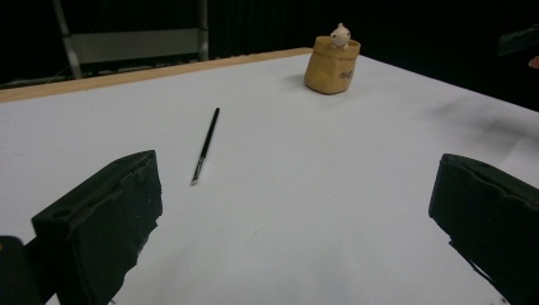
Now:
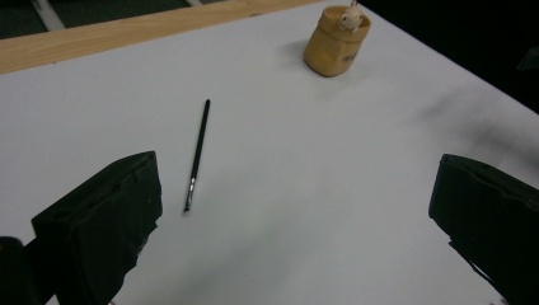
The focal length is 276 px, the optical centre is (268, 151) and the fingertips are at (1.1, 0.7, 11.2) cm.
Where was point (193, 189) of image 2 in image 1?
[201, 169]
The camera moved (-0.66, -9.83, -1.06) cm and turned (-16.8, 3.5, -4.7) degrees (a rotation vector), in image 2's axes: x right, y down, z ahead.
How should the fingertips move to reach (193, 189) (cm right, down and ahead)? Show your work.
In image 1: (201, 169)
Lens distortion: small
Corrected for the turn = (201, 169) rotated by (16.8, -3.5, 4.7) degrees = (183, 80)
Disparity in y = 80 - 189 = -109 px
Pixels from centre = 80 - 151 = -71 px
Depth = (focal length * move down - pixels from centre * move ahead) / disparity = (276 * (-9.83) - (-71) * (-1.06)) / (-109) = (-2713.08 - 75.26) / (-109) = -2788.34 / (-109) = 25.6 cm
Right of the camera = (x - centre x) * depth / focal length = (193 - 268) * 25.6 / 276 = -7.0 cm
Down from the camera = (y - centre y) * depth / focal length = (189 - 151) * 25.6 / 276 = 3.5 cm
From the fingertips = (right, down, depth) - fingertips = (-7.0, 3.5, 25.6) - (1.1, 0.7, 11.2) = (-8.1, 2.8, 14.4) cm
Between the fingers? no
